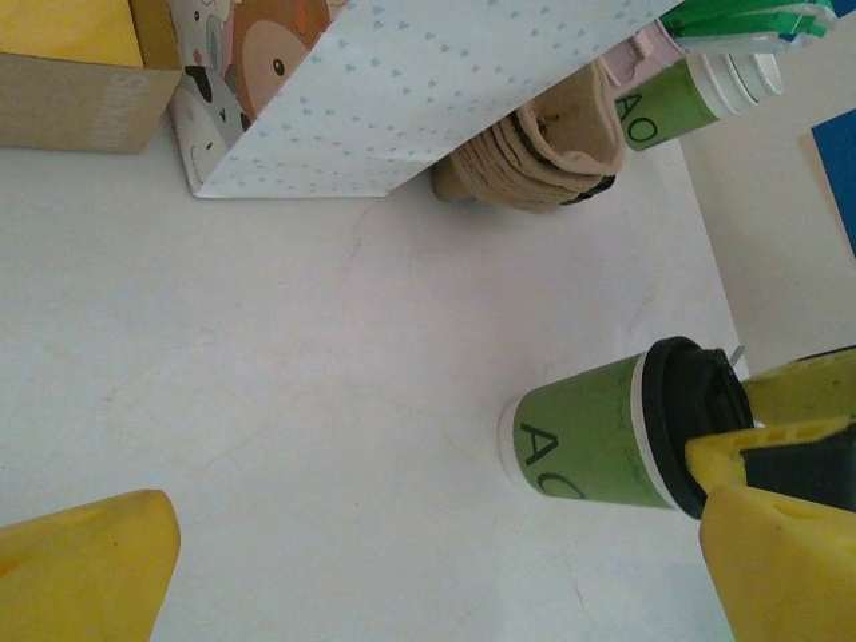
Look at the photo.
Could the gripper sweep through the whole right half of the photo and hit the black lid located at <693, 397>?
Yes.

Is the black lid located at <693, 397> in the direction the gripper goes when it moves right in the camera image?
Yes.

